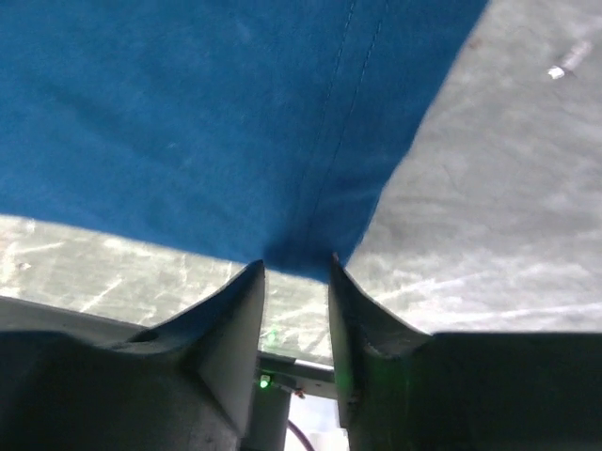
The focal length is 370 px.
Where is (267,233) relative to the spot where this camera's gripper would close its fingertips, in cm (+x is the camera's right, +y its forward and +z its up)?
(-1.1, 0.1, 1.4)

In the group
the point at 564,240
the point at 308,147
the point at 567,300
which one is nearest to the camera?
the point at 308,147

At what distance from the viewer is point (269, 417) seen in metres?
0.30

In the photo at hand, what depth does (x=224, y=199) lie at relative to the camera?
136mm

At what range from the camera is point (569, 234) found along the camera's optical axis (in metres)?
0.13

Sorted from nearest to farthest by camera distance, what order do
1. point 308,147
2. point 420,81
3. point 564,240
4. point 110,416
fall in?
point 110,416, point 420,81, point 308,147, point 564,240

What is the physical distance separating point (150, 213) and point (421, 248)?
110 mm

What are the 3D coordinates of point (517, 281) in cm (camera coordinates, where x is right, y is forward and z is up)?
(9.3, 16.2, -2.6)

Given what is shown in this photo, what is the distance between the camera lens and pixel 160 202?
0.14 m

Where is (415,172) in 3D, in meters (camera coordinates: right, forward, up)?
(0.033, 0.114, 0.016)

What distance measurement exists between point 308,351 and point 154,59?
24.5cm

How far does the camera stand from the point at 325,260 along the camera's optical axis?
0.16 metres

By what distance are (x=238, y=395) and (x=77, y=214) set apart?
0.11 metres

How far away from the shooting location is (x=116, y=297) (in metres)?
0.23

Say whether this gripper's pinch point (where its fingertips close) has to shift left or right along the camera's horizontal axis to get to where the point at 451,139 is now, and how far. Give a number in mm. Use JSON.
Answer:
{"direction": "right", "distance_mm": 45}

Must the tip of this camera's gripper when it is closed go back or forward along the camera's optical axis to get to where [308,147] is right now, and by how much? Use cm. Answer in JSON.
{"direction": "back", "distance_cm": 3.9}

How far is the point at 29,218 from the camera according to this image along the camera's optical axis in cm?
16.0

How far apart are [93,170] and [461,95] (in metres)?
0.12

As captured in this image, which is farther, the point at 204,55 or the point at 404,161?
the point at 404,161

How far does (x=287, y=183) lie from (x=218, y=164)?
0.02 metres

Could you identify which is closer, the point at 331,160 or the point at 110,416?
the point at 110,416

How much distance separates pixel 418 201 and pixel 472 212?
0.065 ft

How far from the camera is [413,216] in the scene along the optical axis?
0.13 meters

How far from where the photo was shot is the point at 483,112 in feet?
0.31

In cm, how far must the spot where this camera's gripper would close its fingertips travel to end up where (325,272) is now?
2.7

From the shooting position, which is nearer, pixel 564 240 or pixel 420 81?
pixel 420 81

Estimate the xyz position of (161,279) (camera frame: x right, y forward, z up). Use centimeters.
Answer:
(-8.1, 20.3, -3.1)
